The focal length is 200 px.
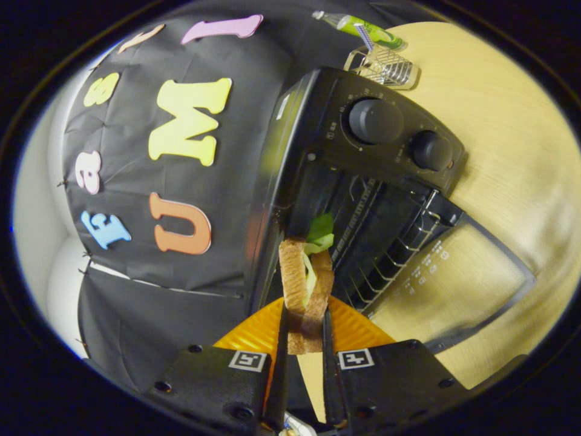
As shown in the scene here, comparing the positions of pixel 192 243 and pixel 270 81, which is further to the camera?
pixel 192 243

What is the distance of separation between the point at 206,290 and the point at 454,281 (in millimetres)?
990

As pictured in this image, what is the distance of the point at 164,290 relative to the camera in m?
0.79

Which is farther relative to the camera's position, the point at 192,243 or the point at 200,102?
the point at 192,243

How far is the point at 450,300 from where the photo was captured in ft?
0.46

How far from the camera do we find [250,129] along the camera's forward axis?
1.848ft

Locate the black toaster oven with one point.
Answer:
(361, 176)

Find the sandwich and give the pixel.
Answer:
[305, 284]

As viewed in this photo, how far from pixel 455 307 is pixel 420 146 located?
0.633 ft

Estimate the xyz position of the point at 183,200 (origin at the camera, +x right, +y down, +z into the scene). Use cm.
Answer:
(-40.9, -7.8, 65.7)

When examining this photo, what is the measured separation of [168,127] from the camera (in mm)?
522

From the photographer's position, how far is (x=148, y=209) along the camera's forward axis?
653 mm

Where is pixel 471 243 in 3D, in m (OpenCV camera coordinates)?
(0.191, 0.031, 0.137)

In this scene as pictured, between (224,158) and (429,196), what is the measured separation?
612 millimetres

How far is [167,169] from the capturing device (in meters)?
0.60

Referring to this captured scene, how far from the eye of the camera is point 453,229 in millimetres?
165

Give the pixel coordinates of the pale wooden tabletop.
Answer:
(517, 163)

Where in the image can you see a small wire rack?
(387,67)

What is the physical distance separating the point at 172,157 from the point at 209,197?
0.761 feet

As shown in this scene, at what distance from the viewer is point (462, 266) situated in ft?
0.46

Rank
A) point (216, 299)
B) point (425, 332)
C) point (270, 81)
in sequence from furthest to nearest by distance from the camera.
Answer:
1. point (216, 299)
2. point (270, 81)
3. point (425, 332)

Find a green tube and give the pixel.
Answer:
[361,27]
